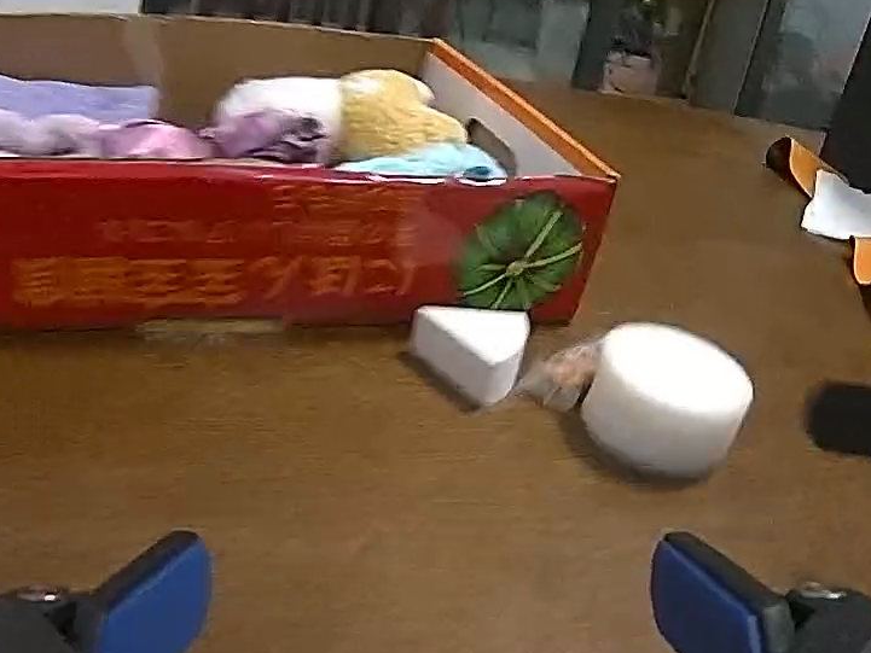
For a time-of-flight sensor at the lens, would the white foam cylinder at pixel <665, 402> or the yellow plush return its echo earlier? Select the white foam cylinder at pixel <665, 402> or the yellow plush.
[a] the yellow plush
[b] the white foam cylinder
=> [b]
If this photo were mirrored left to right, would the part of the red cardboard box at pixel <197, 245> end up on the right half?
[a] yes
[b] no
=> [a]
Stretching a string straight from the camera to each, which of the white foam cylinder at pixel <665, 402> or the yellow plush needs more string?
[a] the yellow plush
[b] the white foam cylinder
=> [a]
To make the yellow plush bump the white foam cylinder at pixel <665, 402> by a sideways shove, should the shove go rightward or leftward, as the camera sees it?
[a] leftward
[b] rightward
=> [b]
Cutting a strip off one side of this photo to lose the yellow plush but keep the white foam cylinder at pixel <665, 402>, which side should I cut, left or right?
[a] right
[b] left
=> [b]
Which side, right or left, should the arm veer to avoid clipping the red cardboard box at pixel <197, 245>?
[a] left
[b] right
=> [b]
